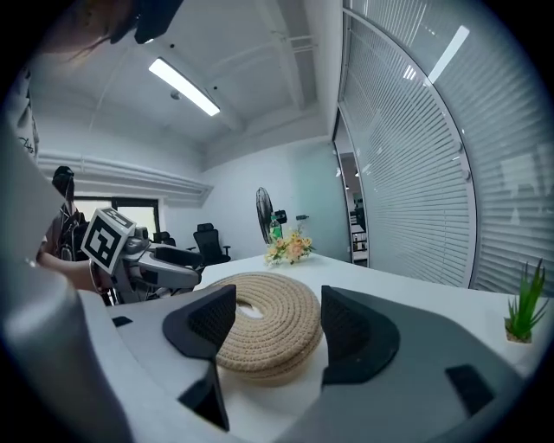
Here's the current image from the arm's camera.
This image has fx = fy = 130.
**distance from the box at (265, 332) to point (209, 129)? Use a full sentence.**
distance from the box at (265, 332) to point (209, 129) is roughly 3.61 m

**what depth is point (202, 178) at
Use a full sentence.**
From where the picture was taken, point (202, 178) is about 2.97 m away.

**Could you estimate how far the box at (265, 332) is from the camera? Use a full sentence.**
Measured from the camera, the box at (265, 332) is 0.14 m away.

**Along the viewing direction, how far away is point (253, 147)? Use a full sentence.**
Point (253, 147) appears at a camera distance of 2.54 m.

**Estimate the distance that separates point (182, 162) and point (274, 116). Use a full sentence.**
The estimated distance from point (274, 116) to point (182, 162) is 2.31 m.

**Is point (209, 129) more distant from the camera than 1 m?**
yes

